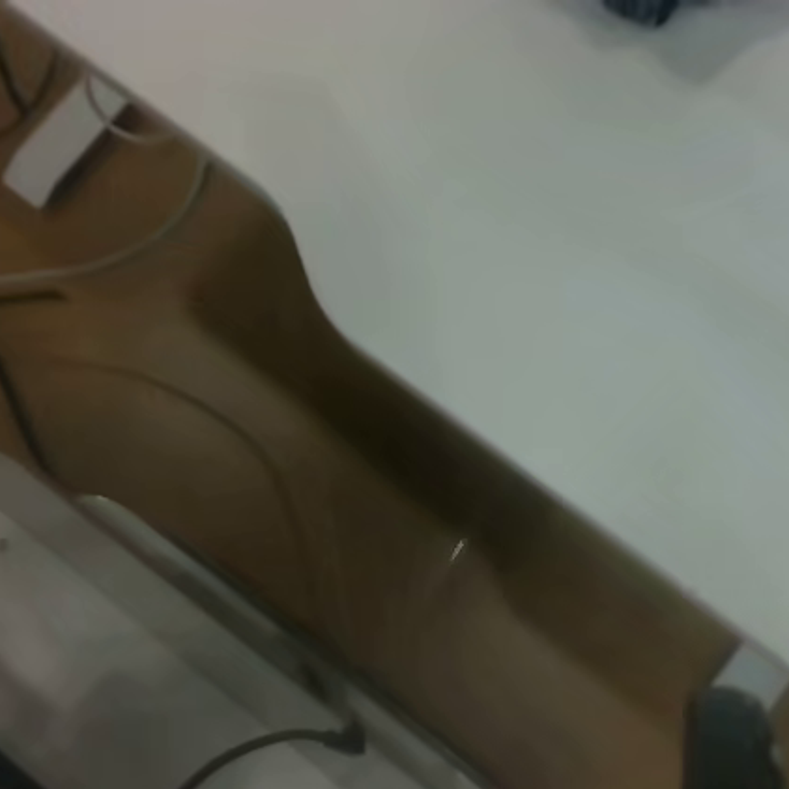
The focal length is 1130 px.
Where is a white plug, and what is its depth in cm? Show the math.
Pixel: (51, 152)
Opposite edges: (43, 121), (84, 158)
Apparent size = sqrt((84 - 43)^2 + (158 - 121)^2) = 55 px
Actual size: about 6.5 cm
Distance = focal length * actual size / apparent size = 1130 * 6.5 / 55 = 133.5 cm
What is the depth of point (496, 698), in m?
1.164
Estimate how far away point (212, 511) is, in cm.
120.4
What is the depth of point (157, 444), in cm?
121.9
